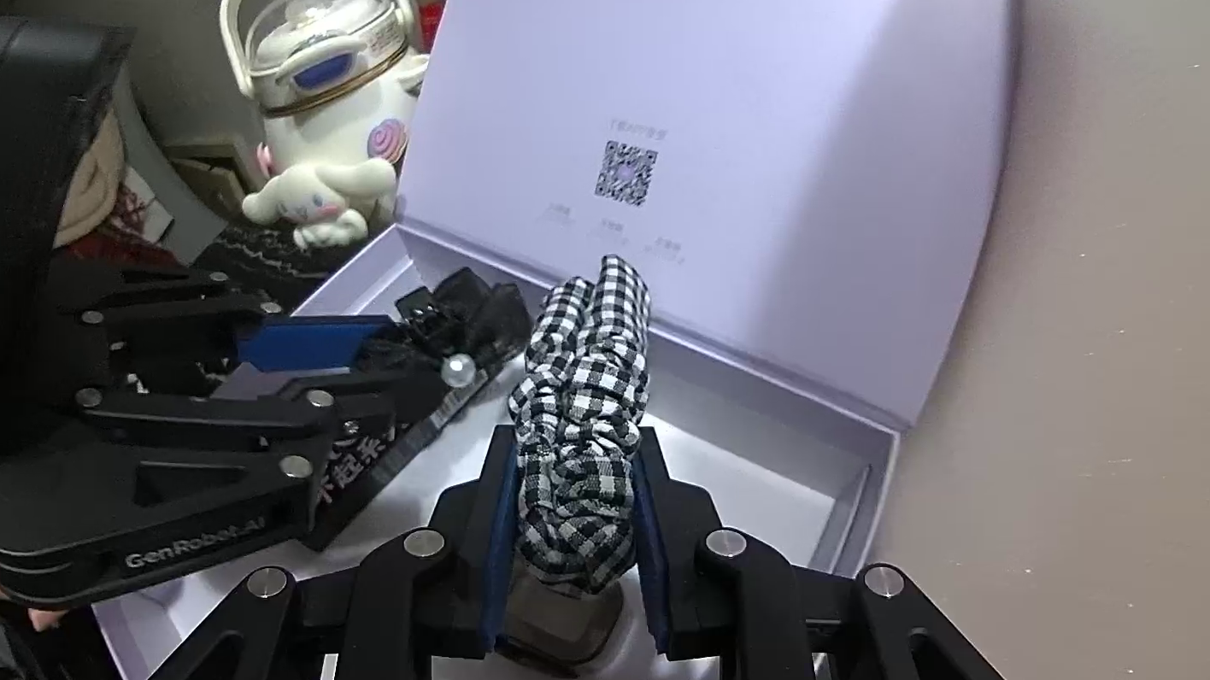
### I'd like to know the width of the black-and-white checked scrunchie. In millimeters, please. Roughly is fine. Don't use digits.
Twenty-eight millimetres

